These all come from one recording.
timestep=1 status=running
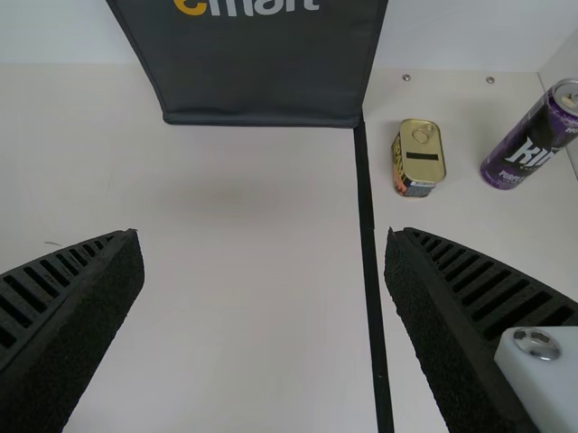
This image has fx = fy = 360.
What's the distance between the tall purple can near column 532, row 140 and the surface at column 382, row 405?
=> 350 millimeters.
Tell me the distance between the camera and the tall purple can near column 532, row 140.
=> 412 millimeters.
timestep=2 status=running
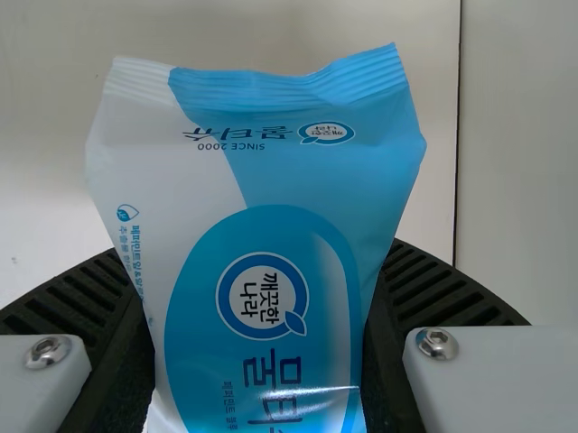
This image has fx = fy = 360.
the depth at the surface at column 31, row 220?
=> 163 millimeters.
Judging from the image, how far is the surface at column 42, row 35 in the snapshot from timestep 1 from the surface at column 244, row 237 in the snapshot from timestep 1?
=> 461 millimeters.
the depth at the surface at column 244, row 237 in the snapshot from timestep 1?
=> 466 millimeters.
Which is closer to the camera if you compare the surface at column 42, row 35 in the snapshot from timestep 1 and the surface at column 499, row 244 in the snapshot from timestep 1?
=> The surface at column 499, row 244 in the snapshot from timestep 1.
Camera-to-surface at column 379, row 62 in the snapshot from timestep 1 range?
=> 599 millimeters.
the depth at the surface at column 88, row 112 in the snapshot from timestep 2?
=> 163 millimeters.
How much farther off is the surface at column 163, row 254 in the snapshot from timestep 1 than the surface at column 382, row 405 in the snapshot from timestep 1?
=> 69 millimeters.
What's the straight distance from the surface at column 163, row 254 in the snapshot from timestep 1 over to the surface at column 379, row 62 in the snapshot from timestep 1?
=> 466 millimeters.
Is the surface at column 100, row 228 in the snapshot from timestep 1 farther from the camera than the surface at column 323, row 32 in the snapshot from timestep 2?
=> Yep.
